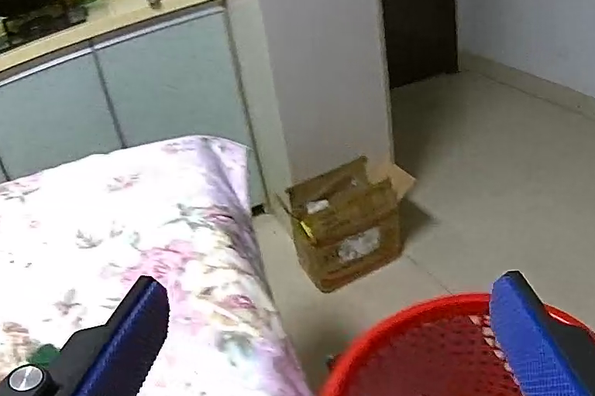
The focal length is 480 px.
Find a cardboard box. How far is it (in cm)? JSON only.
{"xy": [344, 213], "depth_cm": 119.2}
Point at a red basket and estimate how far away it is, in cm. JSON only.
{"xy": [435, 350], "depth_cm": 35.0}
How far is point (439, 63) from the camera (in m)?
2.505
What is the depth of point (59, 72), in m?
1.100
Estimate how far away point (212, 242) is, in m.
0.414
